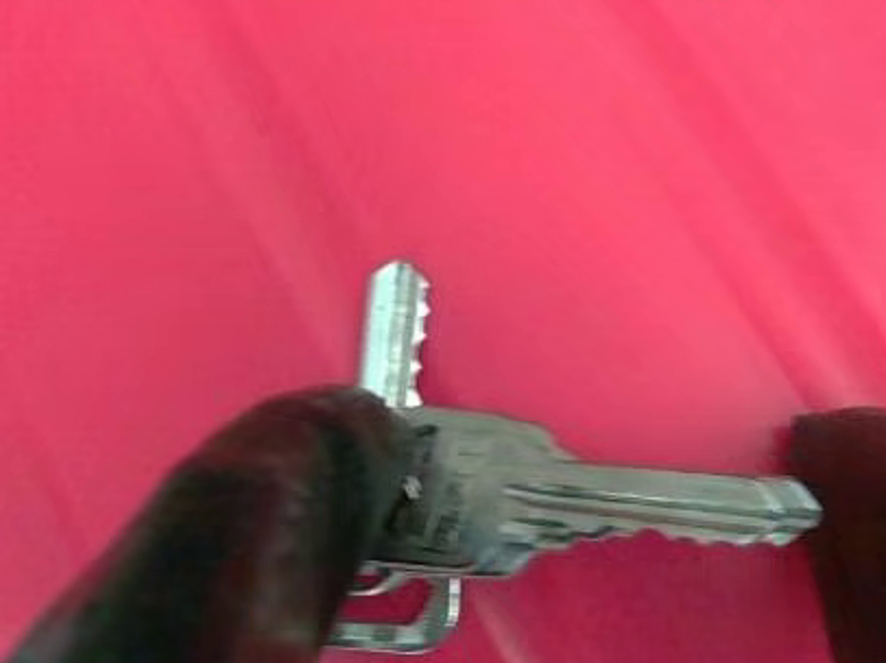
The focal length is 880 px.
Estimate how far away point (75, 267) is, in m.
0.115
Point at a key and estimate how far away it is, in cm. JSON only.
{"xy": [500, 493], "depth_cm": 9.6}
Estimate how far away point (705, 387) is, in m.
0.104
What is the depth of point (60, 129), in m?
0.120
